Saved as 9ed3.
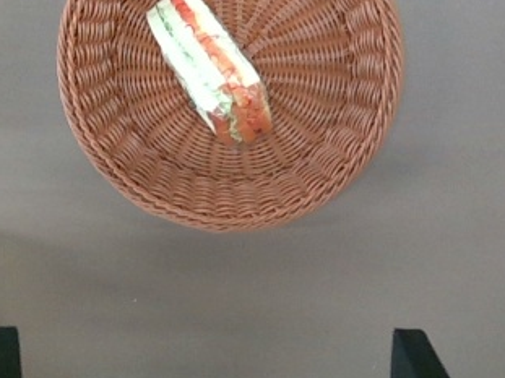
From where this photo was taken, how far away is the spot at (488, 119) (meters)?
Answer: 0.585 metres
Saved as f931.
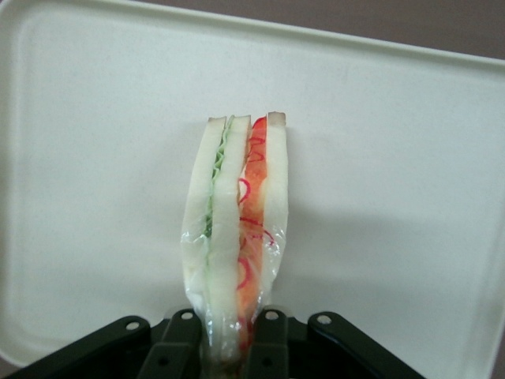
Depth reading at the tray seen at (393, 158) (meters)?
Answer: 0.215 metres
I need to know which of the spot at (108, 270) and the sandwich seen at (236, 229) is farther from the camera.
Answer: the spot at (108, 270)
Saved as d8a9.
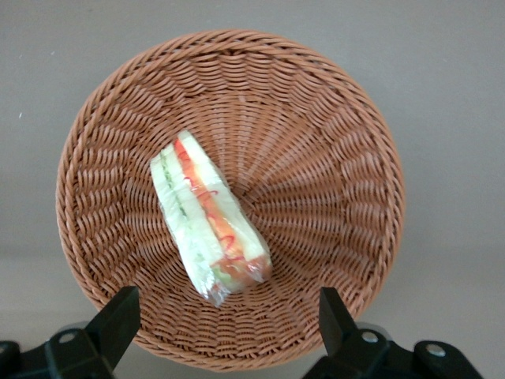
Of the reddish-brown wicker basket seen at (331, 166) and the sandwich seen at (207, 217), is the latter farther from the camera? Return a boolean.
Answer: false
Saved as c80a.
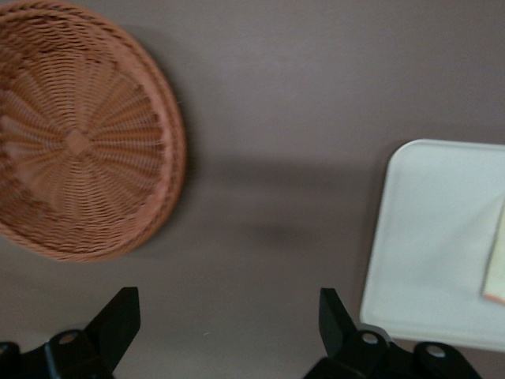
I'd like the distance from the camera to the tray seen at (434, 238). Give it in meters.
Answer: 0.384 metres
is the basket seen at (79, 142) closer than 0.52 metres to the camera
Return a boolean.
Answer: true
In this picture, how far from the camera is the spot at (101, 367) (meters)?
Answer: 0.086 metres
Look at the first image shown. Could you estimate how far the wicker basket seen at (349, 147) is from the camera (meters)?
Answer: 0.553 metres
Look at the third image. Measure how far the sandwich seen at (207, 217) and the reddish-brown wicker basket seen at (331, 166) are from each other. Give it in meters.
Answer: 0.140 metres
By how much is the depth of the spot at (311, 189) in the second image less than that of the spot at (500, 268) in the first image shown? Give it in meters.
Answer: 0.405 metres
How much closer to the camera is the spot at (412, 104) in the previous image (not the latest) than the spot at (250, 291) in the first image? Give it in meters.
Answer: 0.349 metres
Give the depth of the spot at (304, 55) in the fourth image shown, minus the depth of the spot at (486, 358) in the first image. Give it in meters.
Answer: -0.303 metres
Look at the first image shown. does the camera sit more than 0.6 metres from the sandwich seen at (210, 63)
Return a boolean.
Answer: false
